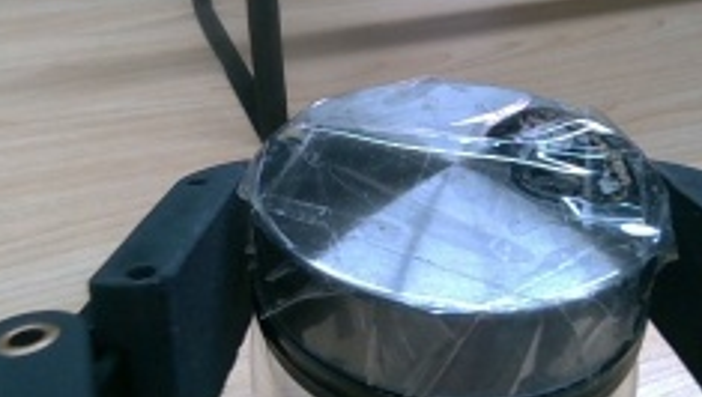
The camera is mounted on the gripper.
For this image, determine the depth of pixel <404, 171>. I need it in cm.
8.9
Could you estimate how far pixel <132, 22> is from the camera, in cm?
40.7
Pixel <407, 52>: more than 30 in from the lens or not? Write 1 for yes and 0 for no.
0
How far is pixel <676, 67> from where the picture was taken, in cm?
35.1
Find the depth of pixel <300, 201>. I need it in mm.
85
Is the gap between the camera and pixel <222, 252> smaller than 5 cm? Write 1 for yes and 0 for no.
0
